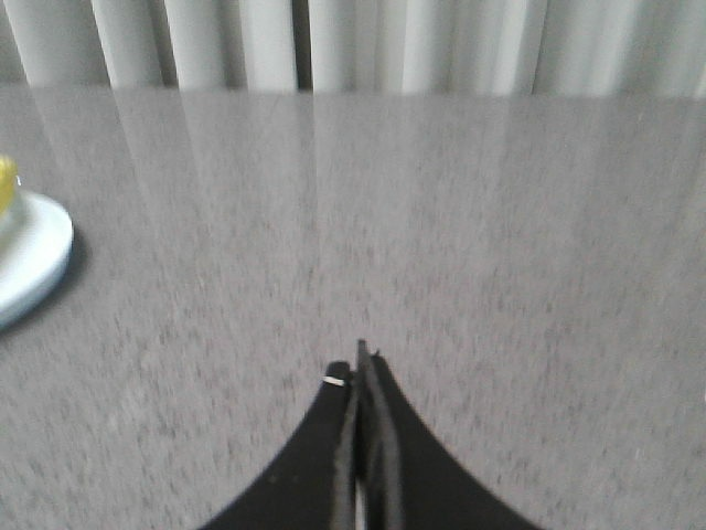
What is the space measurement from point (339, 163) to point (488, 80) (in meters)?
0.291

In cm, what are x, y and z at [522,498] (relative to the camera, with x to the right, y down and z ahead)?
(7.5, 10.6, 23.7)

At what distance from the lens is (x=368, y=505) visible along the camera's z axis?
0.081m

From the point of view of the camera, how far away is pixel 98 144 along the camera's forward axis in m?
0.552

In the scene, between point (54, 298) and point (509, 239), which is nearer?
point (54, 298)

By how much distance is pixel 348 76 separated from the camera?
698mm

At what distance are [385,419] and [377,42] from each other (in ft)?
2.164

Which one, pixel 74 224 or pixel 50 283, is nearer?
pixel 50 283

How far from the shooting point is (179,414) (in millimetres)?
273

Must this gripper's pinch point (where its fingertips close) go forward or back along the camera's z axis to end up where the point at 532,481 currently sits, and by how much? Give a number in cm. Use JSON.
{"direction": "forward", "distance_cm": 12.6}

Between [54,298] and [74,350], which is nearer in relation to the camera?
[74,350]

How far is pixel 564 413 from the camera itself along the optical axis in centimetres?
27.3

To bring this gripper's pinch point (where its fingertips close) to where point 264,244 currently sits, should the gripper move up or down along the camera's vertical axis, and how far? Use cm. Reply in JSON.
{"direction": "up", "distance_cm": 3.8}

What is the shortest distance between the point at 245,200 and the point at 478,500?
1.342ft

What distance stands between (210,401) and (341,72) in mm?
514

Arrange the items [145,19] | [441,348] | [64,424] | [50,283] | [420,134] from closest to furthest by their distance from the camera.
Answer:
[64,424], [441,348], [50,283], [420,134], [145,19]

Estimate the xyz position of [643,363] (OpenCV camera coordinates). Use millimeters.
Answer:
(161, 61, 301)

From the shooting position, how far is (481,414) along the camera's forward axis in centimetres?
27.2

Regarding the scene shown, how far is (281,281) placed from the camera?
0.363 metres

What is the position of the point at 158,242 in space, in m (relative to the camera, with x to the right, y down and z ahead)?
(-0.141, -0.007, 0.401)

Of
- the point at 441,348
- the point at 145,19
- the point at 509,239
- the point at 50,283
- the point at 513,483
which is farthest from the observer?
the point at 145,19

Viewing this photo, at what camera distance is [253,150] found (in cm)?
53.8

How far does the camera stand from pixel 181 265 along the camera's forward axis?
0.377m

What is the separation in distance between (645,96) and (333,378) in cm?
70.6

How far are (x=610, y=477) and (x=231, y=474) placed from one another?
170mm

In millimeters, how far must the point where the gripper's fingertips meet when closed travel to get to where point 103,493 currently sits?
180

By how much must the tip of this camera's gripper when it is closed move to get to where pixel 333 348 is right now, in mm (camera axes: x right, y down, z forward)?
(-12, 23, 193)
